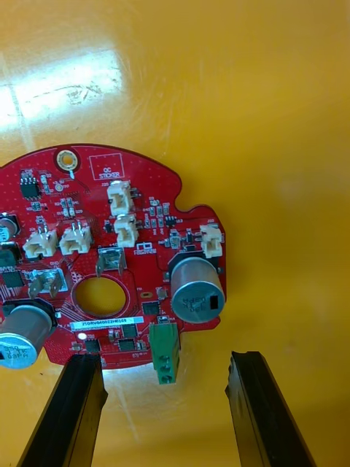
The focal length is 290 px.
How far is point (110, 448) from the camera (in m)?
0.134
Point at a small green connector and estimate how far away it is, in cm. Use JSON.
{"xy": [164, 343], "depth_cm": 10.5}
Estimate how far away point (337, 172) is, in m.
0.101
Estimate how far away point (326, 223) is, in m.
0.106
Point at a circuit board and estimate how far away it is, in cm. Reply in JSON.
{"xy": [61, 220], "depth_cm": 9.1}
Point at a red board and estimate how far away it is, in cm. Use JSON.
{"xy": [87, 190], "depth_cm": 8.8}
